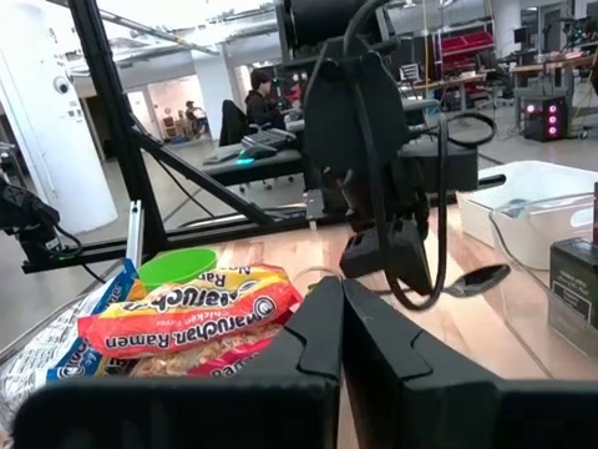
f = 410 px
Question: Of the point at [30, 74] and the point at [476, 210], which has the smaller depth?
Answer: point at [476, 210]

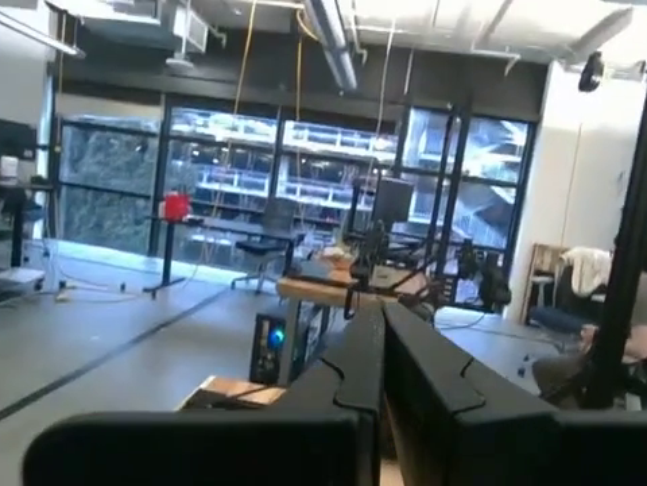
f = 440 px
Question: Of the point at [77, 278] and the point at [526, 380], which has the smaller depth?
Answer: point at [526, 380]

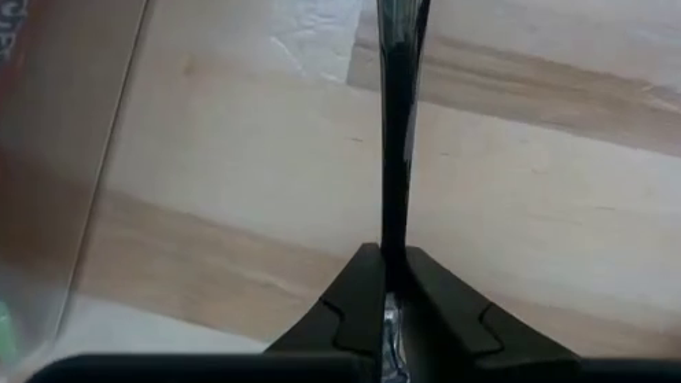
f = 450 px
Question: Of the point at [365, 148] and the point at [6, 363], which has the smaller depth?
Answer: point at [365, 148]

